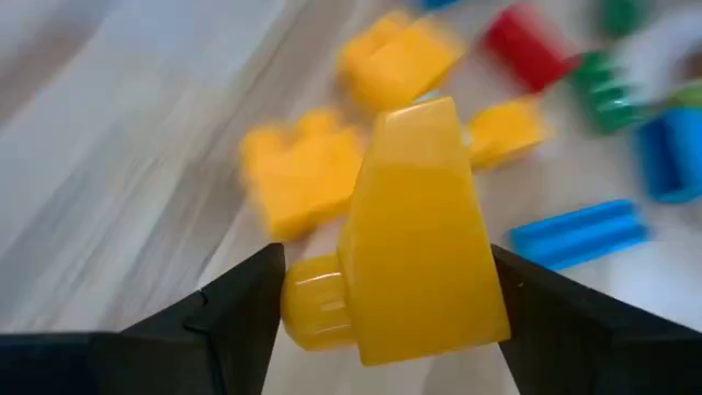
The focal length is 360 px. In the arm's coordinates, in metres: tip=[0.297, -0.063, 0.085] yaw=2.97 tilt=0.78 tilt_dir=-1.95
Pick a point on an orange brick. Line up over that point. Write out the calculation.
Orange brick: at (417, 237)
Where the gripper would land: (386, 262)
Offset right in the image ≈ 0.000 m
Offset up in the image ≈ 0.000 m
Image right, in the arm's axes = (cos(yaw), sin(yaw)) = (cos(2.97), sin(2.97)) = (-0.985, 0.171)
Image up, in the arm's axes = (-sin(yaw), cos(yaw)) = (-0.171, -0.985)
Move = offset right * image right + offset up * image up = 0.000 * (-0.985, 0.171) + 0.000 * (-0.171, -0.985) = (0.000, 0.000) m
New position = tip + move = (0.297, -0.063) + (0.000, 0.000) = (0.297, -0.063) m
Length of the move = sqrt(0.000^2 + 0.000^2) = 0.000 m
Lined up to begin with (within 0.02 m)? 0.000 < 0.02, so yes
